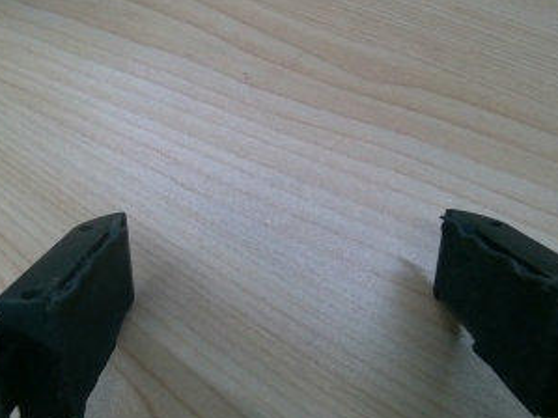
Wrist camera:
Query: Determine the distance from point (226, 124) to point (139, 222).
A: 1.9 cm B: 4.2 cm C: 0.9 cm
Result: B
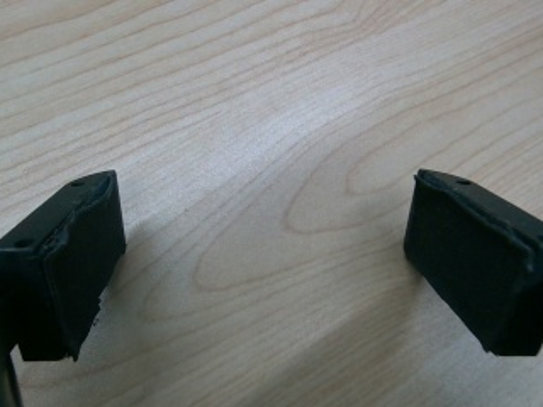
Query: Determine the distance from point (343, 155) to point (248, 306).
A: 9.7 cm B: 3.0 cm C: 5.4 cm
Result: C
